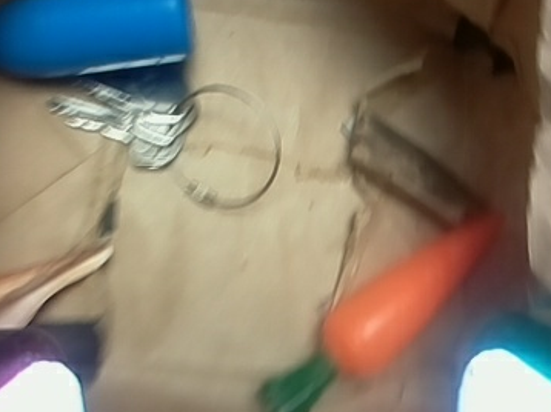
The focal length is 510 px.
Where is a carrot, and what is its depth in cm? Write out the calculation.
Pixel: (373, 326)
Edges: (265, 408), (497, 234)
Apparent span = √((497 − 265)² + (408 − 234)²) = 290 px
True span ≈ 12.1 cm
Distance from the camera = focal length × true span ÷ apparent span = 510 × 12.1 ÷ 290 = 21.3 cm
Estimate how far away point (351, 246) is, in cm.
22.2
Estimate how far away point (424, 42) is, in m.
0.24
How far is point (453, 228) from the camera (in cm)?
22.0
